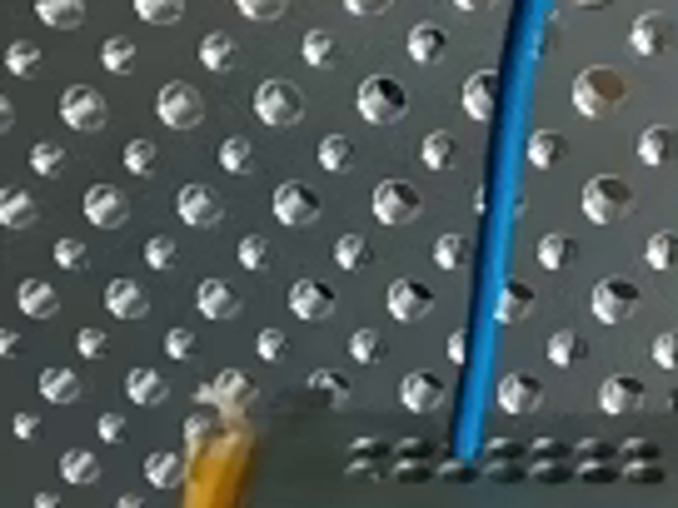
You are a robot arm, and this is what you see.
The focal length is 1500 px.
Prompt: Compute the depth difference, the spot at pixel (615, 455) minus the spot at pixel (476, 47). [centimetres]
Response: -14.4

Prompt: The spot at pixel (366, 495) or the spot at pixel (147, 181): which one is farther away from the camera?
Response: spot at pixel (147, 181)

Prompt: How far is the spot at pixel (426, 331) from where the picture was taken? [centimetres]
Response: 28.9

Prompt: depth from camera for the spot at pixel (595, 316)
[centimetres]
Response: 27.6

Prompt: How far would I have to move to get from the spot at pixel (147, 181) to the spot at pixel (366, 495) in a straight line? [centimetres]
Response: 18.6

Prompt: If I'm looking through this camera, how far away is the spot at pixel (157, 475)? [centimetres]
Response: 32.6

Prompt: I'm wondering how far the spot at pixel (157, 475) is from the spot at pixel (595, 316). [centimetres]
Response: 10.6

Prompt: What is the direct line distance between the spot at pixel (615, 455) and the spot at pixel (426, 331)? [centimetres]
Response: 17.0

